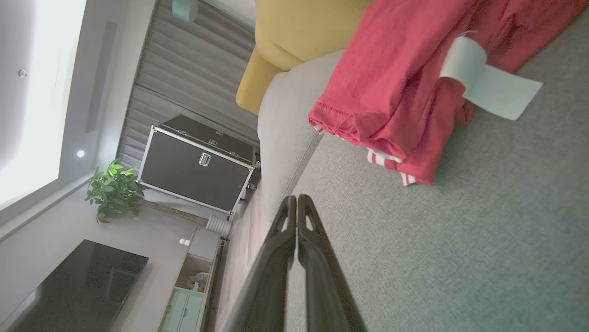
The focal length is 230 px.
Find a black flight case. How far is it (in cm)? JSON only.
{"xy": [198, 166], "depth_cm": 263.4}
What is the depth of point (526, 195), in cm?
11.0
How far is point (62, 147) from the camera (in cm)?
271.2
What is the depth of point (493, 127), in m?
0.137
